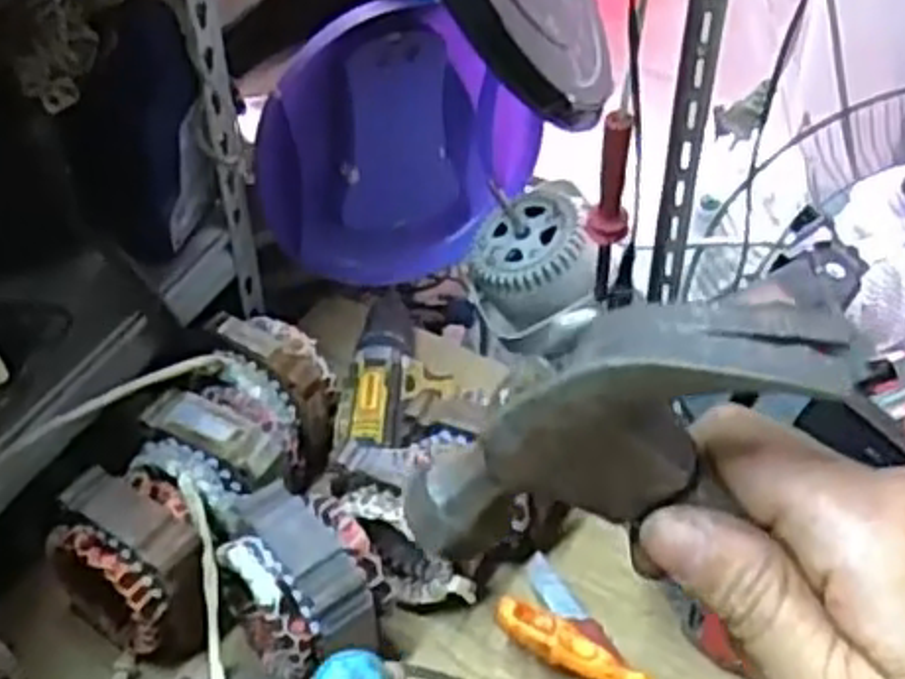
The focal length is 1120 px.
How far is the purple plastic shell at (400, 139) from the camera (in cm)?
102.3
